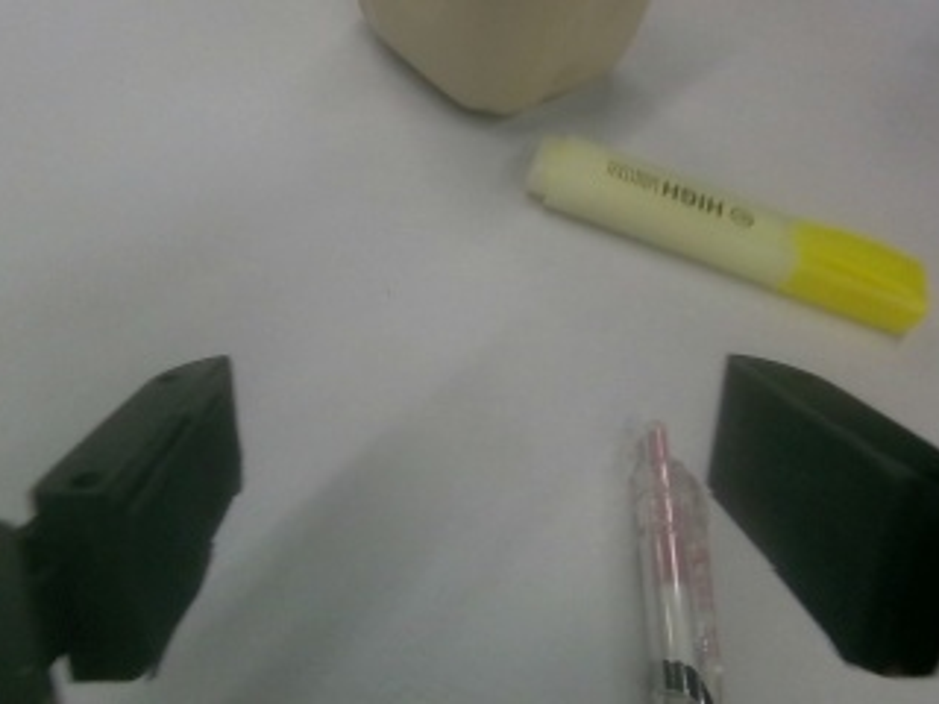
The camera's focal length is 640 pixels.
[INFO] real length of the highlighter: 122 millimetres.
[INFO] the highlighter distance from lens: 185 millimetres.
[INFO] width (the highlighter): 21 millimetres.
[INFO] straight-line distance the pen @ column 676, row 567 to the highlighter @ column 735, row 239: 98 millimetres.
